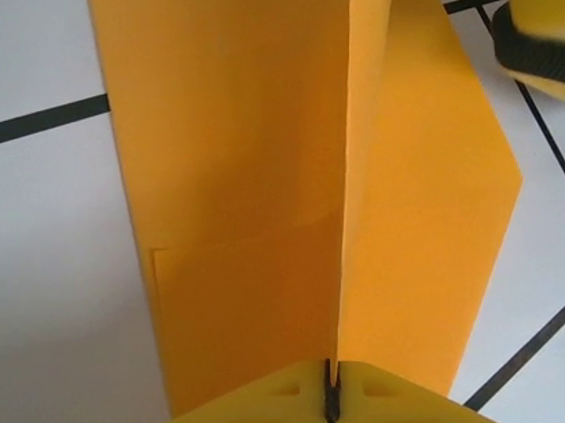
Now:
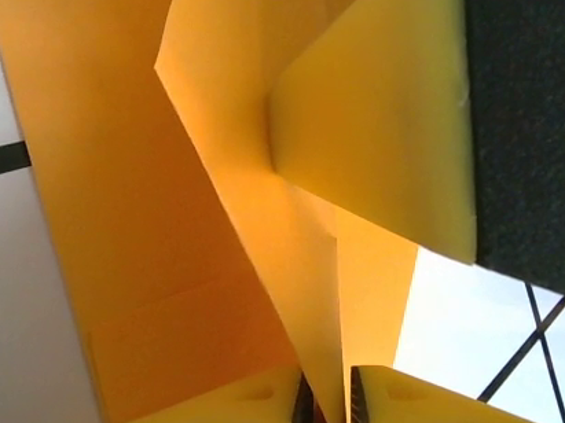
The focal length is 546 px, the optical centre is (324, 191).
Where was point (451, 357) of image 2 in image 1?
[506, 284]
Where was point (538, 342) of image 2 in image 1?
out of view
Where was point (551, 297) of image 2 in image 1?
out of view
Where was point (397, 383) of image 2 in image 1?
on the gripper
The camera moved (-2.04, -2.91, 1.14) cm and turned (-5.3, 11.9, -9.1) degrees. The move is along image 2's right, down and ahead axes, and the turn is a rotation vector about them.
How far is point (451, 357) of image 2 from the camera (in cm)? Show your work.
In image 1: (506, 284)
Lens distortion: small
With the camera's turn undone = (506, 284) rotated by (5.3, -11.9, 9.1) degrees = (374, 247)
Shift in y = 247 - 357 = -110 px
Pixels from centre = 247 - 191 = 56 px
Depth = (focal length × move down - pixels from centre × move ahead) / shift = (546 × (-2.91) - 56 × 1.14) / (-110) = (-1588.86 - 63.84) / (-110) = -1652.7 / (-110) = 15.0 cm
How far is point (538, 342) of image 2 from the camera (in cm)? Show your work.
In image 1: out of view, so can't triangulate
Depth ≈ 18.5 cm
